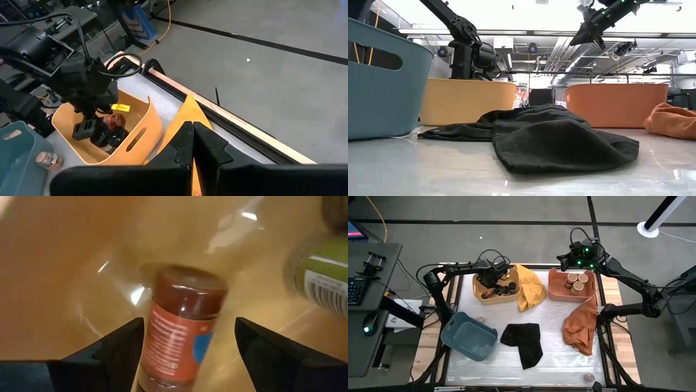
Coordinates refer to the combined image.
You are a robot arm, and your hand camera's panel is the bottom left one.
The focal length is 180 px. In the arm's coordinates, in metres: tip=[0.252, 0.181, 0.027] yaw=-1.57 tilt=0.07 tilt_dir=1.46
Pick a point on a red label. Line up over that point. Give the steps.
Red label: at (179, 332)
Where the gripper would land: (191, 326)
Gap right in the image: about -0.007 m
Gap up in the image: about 0.004 m
Image right, in the arm's axes = (cos(yaw), sin(yaw)) = (cos(-1.57), sin(-1.57)) = (0.001, -1.000)
Image up, in the arm's axes = (-sin(yaw), cos(yaw)) = (1.000, 0.001)
Move = gap right * image right + gap up * image up = -0.007 * (0.001, -1.000) + 0.004 * (1.000, 0.001) = (0.004, 0.007) m
Goal = tip + move = (0.252, 0.181) + (0.004, 0.007) = (0.256, 0.188) m
Distance to move = sqrt(0.004^2 + 0.007^2) = 0.008 m
Lined up already (within 0.02 m)? 0.008 < 0.02, so yes
